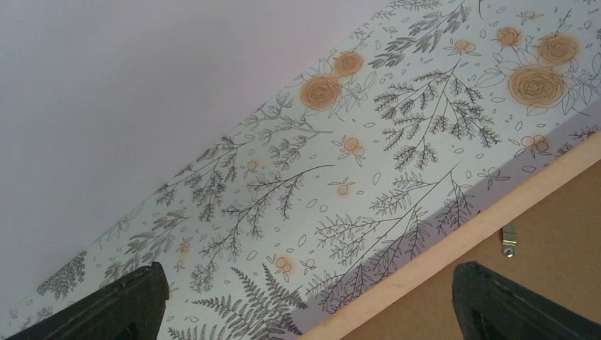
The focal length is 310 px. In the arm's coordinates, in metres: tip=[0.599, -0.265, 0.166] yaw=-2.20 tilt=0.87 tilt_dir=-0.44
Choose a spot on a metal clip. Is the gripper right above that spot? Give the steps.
Metal clip: at (509, 236)
Going straight down, the gripper lands at: (353, 293)
Offset right in the picture ~ 0.110 m
Offset up in the picture ~ 0.034 m
Picture right, in the arm's axes = (cos(yaw), sin(yaw)) = (cos(-2.20), sin(-2.20)) = (-0.589, -0.808)
Picture up, in the arm's axes = (-sin(yaw), cos(yaw)) = (0.808, -0.589)
Move = offset right * picture right + offset up * picture up = 0.110 * (-0.589, -0.808) + 0.034 * (0.808, -0.589) = (-0.037, -0.109) m
Goal = tip + move = (0.599, -0.265) + (-0.037, -0.109) = (0.562, -0.374) m
Length of the move = sqrt((-0.037)**2 + (-0.109)**2) = 0.115 m
Lined up (within 0.02 m)? 0.115 >= 0.02, so no
